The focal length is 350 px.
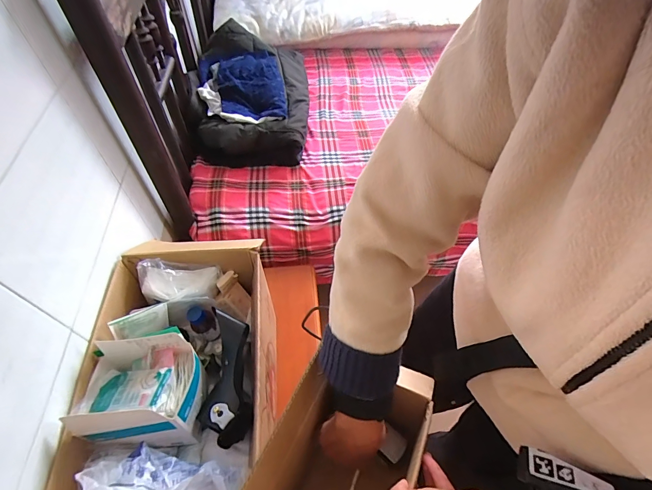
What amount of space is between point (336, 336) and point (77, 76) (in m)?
0.570

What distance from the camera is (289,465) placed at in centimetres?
39.3

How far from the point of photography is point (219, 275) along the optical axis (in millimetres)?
654

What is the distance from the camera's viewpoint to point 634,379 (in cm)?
16.1

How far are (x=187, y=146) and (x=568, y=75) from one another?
89.3 cm

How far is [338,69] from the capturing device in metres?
1.277

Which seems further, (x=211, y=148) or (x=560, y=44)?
(x=211, y=148)

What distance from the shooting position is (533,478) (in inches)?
11.75

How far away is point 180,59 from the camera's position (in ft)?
2.979

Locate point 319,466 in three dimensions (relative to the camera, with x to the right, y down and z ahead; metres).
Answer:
(-0.011, 0.343, 0.543)

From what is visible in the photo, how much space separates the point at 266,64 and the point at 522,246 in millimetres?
992

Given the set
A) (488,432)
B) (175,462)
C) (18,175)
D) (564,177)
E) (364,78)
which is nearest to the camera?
(564,177)

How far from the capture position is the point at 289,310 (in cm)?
85.4

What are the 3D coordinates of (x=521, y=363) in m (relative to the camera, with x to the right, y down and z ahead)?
(0.168, 0.101, 0.300)

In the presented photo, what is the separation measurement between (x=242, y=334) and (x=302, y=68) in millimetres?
897

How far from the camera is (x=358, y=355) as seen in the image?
1.132 ft

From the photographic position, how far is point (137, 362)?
567 millimetres

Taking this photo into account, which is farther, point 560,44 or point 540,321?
point 540,321

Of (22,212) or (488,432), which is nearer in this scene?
(488,432)

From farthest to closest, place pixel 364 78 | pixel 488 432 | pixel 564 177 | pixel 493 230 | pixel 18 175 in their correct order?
pixel 364 78
pixel 18 175
pixel 488 432
pixel 493 230
pixel 564 177

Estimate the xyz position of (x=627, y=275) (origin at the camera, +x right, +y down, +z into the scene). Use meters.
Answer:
(0.132, 0.013, 0.153)

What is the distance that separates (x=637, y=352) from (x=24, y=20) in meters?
0.692

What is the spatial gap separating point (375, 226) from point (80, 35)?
55.3cm
